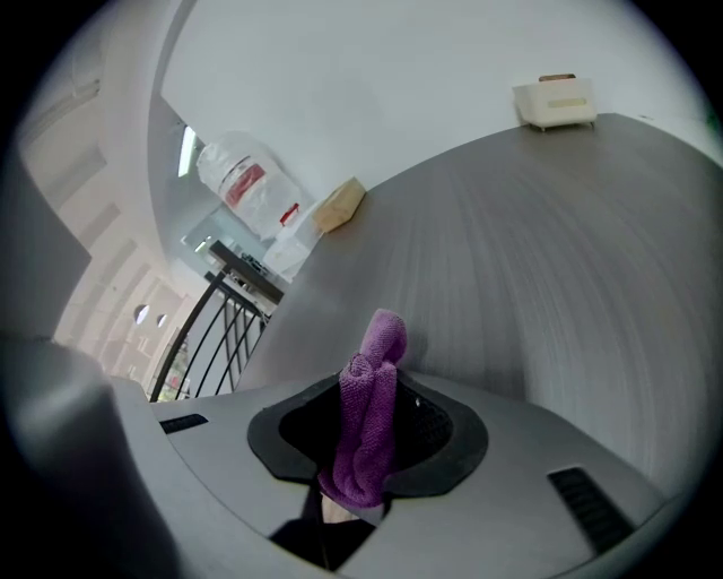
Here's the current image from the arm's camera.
| the point at (235, 180)–the plastic bag at (243, 175) distance | 3 centimetres |
| the purple cloth at (372, 420) depth from viewpoint | 8 centimetres |
| farther from camera (the point at (322, 191) vs the plastic bag at (243, 175)) | The point at (322, 191) |
| nearer to lens (the point at (343, 346) / the point at (447, 146)) | The point at (343, 346) |
